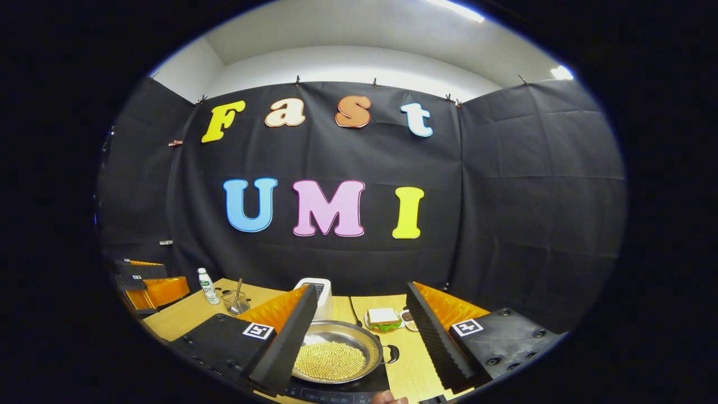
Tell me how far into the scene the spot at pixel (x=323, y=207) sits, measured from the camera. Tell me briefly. From the lens, the spot at pixel (x=323, y=207) is about 91.5 centimeters away.
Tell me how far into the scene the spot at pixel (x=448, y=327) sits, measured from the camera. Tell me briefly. From the lens, the spot at pixel (x=448, y=327) is about 6.4 centimeters away.
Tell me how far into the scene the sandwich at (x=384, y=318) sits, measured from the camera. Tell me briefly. From the lens, the sandwich at (x=384, y=318) is about 51.3 centimeters away.
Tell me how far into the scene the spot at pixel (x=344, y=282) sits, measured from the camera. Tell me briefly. From the lens, the spot at pixel (x=344, y=282) is about 90.6 centimeters away.
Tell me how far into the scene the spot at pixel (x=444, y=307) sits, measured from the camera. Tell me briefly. From the lens, the spot at pixel (x=444, y=307) is about 8.7 centimeters away.
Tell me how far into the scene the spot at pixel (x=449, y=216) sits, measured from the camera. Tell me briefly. From the lens, the spot at pixel (x=449, y=216) is about 97.6 centimeters away.
